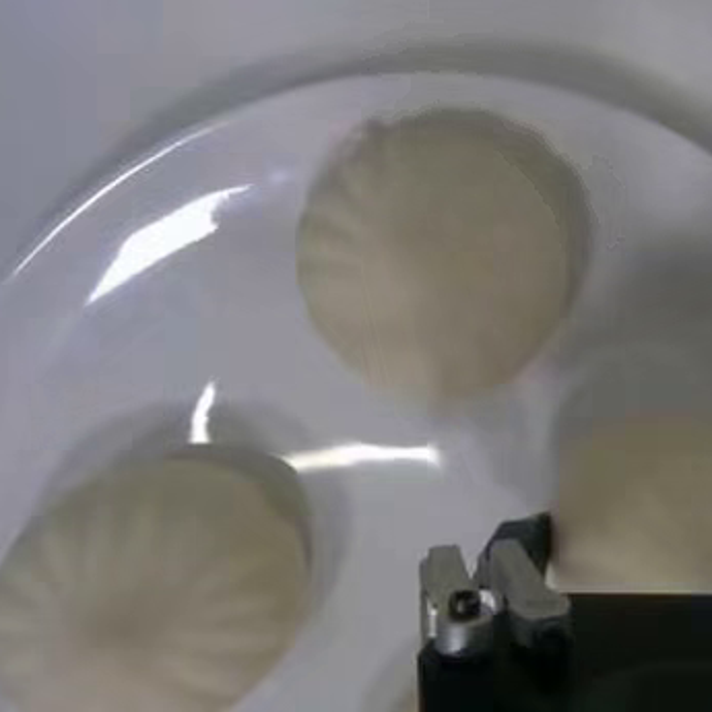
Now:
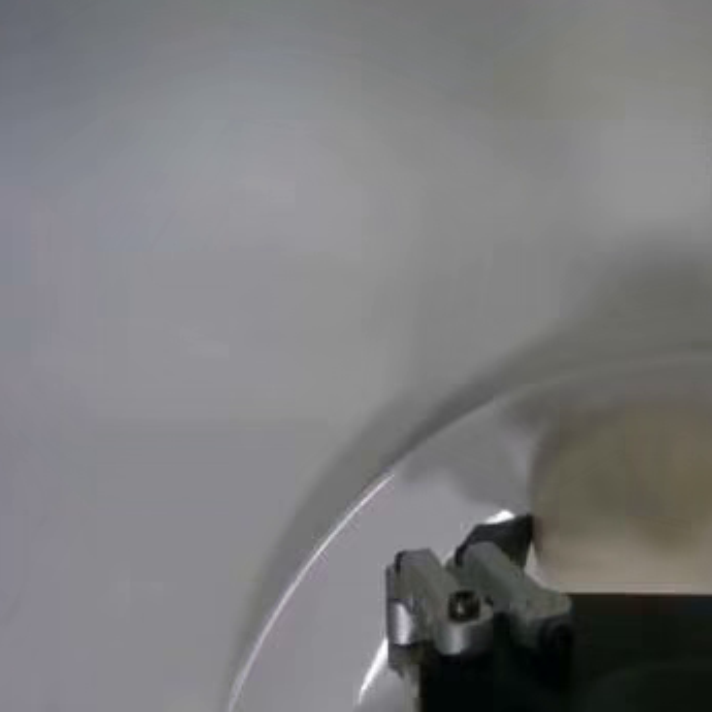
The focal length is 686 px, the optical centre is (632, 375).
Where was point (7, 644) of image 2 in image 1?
out of view
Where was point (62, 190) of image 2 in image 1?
out of view
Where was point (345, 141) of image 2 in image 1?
out of view
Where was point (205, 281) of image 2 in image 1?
out of view
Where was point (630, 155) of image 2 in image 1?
out of view
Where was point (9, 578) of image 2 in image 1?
out of view
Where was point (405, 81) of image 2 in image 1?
out of view
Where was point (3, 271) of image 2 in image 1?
out of view
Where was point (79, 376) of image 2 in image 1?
out of view
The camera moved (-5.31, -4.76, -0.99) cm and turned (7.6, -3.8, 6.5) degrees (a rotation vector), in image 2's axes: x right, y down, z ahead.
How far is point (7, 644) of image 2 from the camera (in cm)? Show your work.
Match in image 1: out of view, so can't triangulate
Depth by eye: about 23.4 cm
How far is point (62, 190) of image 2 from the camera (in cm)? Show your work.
Match in image 1: out of view, so can't triangulate
Depth by eye: about 25.1 cm
